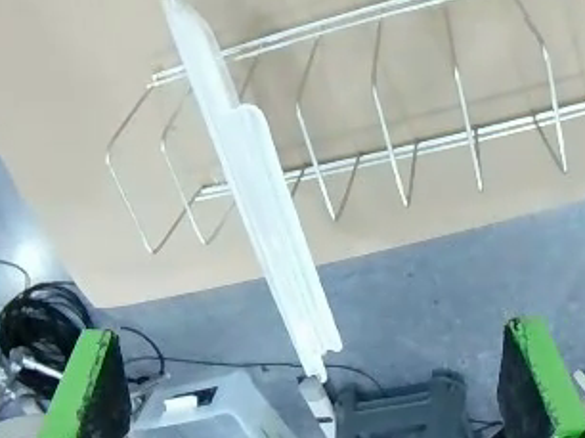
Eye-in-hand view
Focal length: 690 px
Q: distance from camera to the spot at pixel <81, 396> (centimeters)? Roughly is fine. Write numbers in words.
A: twelve centimetres
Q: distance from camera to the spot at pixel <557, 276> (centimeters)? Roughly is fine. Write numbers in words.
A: one hundred forty-eight centimetres
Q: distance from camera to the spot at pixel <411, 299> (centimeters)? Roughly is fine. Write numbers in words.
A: one hundred sixty centimetres
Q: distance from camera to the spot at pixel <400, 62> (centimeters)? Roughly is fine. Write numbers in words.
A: forty centimetres
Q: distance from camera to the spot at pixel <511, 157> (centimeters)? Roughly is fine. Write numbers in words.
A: forty-two centimetres
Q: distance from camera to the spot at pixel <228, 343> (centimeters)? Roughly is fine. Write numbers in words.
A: one hundred eighty-one centimetres
